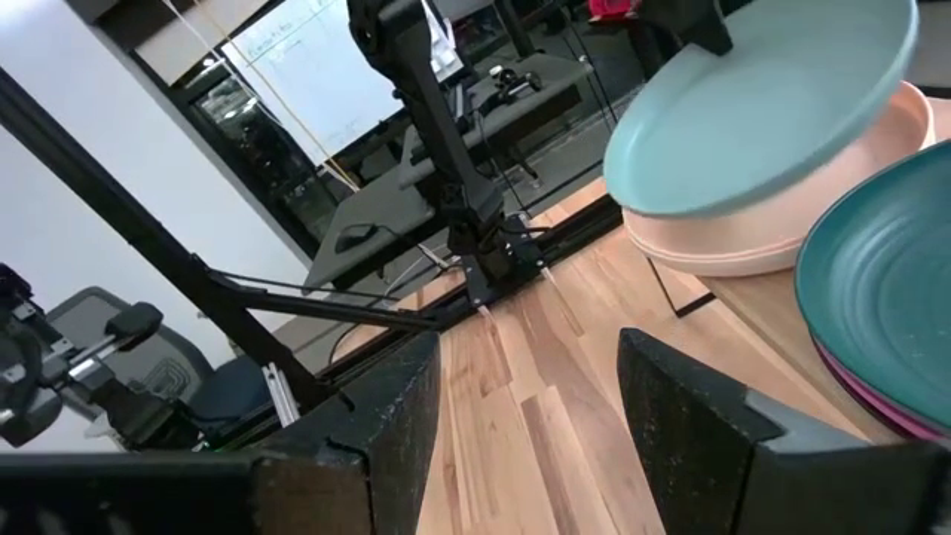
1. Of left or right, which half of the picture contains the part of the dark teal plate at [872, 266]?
right
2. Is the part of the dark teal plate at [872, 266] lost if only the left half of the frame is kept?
yes
